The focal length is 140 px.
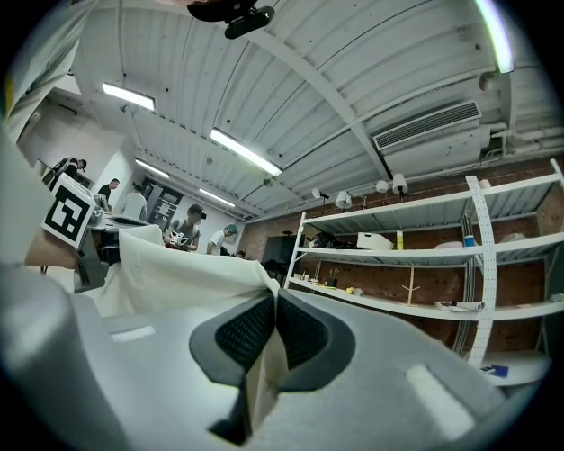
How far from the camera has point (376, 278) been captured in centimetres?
143.4

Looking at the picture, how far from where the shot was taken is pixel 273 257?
2613mm

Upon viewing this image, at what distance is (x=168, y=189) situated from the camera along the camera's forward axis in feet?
14.11

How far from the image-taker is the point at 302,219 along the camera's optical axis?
6.578ft

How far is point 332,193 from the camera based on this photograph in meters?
2.78

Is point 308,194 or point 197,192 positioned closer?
point 308,194

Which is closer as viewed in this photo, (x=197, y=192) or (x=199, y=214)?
(x=199, y=214)

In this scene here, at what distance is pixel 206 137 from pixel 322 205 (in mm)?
2641

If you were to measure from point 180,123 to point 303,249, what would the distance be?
3.04 metres

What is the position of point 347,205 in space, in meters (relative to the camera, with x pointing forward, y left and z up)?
(1.584, -0.814, 0.243)

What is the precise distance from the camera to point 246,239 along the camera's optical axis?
206.81 inches

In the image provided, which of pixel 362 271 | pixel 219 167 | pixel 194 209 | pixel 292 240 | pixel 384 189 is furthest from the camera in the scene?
pixel 219 167

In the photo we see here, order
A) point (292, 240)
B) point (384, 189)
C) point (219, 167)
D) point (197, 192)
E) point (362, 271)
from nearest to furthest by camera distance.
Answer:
point (384, 189), point (362, 271), point (292, 240), point (219, 167), point (197, 192)

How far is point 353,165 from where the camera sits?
6.302 feet

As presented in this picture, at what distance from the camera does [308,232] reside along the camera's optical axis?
2718 mm

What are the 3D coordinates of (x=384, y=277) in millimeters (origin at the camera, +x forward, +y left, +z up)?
(1360, -1229, -627)

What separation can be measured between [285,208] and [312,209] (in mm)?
949

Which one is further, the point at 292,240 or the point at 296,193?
the point at 296,193

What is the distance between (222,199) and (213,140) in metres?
1.95

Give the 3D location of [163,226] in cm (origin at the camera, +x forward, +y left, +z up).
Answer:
(411.3, 446.7, -5.4)

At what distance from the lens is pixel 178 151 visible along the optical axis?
2.53 meters

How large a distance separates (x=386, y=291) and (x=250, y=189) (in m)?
3.55

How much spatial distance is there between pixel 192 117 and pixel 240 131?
0.90 metres
